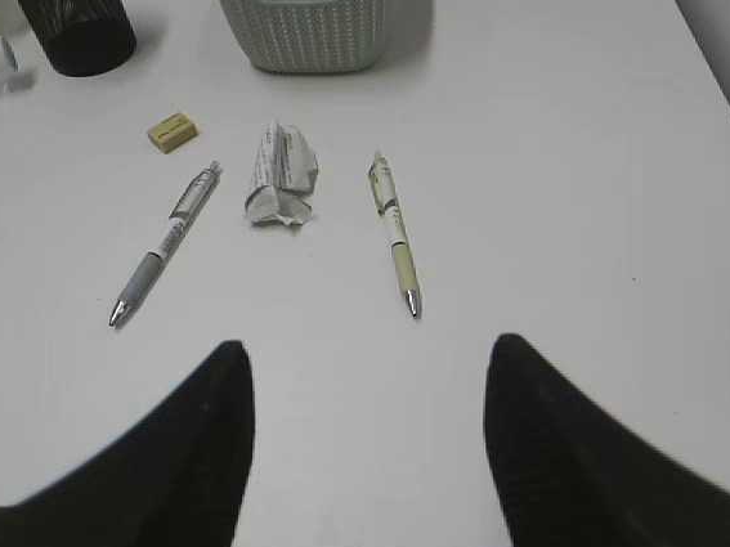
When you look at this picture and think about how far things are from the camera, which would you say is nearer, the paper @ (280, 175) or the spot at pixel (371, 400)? The spot at pixel (371, 400)
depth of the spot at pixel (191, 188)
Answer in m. 0.458 meters
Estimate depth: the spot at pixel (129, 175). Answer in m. 0.480 meters
